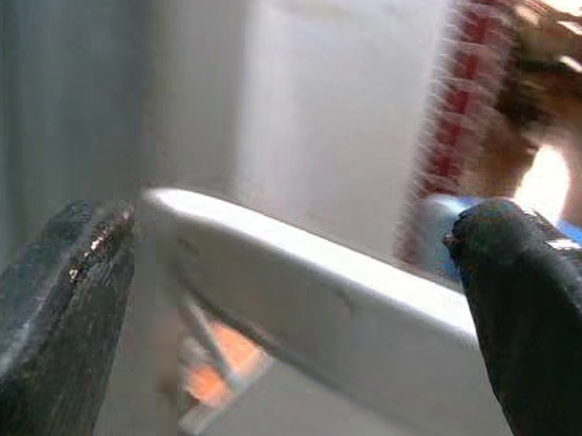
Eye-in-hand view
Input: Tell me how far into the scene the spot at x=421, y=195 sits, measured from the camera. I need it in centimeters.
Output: About 85.4 centimeters.
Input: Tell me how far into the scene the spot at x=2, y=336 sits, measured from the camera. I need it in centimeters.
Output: About 6.2 centimeters.
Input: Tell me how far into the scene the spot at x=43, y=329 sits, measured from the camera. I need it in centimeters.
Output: About 6.3 centimeters.
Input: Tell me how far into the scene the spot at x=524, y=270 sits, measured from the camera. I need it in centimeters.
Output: About 8.1 centimeters.
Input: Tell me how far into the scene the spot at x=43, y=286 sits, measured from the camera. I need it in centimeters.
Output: About 6.7 centimeters.
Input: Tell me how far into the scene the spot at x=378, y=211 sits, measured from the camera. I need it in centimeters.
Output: About 90.2 centimeters.
